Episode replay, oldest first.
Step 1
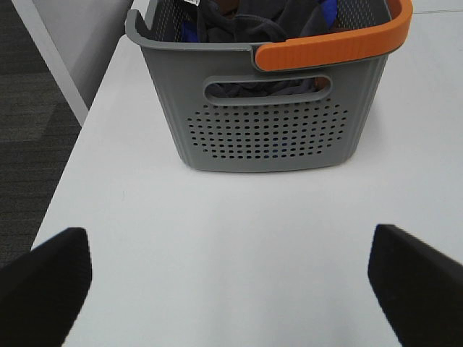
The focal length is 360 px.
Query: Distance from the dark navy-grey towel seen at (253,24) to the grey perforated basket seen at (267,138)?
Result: Roughly 16.9 cm
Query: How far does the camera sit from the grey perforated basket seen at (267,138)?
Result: Roughly 39.6 cm
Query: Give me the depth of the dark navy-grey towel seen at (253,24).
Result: Roughly 46.8 cm
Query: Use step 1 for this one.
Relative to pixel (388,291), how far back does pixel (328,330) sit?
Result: Roughly 21.9 cm
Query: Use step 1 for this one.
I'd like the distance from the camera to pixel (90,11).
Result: Roughly 62.9 cm
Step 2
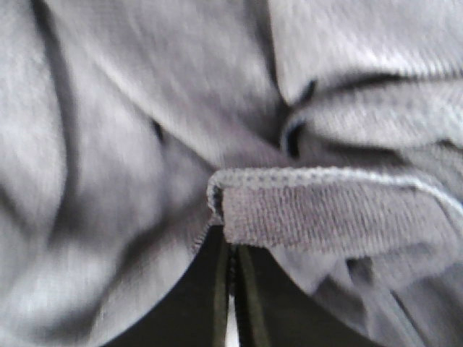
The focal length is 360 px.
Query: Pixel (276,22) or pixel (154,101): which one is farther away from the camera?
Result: Pixel (154,101)
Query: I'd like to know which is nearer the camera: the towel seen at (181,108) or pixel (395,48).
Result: Pixel (395,48)
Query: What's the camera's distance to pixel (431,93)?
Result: Roughly 8.8 cm
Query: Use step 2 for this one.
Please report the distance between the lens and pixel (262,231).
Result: Roughly 10.2 cm
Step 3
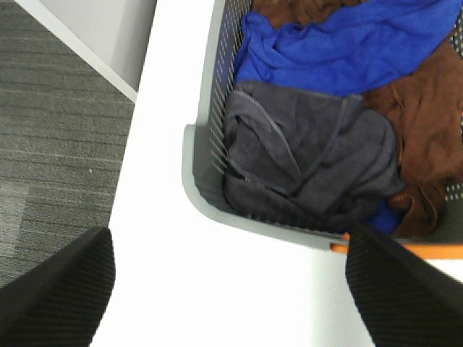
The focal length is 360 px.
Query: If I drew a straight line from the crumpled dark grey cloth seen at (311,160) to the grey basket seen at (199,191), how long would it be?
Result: Roughly 17.2 cm
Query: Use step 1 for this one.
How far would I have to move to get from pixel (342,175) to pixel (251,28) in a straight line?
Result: Roughly 22.4 cm
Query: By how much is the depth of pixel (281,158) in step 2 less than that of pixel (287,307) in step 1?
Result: 22.4 cm
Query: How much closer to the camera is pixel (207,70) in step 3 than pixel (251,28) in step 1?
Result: 13.6 cm
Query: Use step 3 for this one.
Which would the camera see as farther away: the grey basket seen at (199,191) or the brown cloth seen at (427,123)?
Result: The brown cloth
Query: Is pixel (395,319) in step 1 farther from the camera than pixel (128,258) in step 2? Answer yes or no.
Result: No
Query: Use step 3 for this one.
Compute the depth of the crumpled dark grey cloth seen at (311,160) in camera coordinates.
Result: Roughly 40.4 cm
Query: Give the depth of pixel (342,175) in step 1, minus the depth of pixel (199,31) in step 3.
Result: -9.0 cm
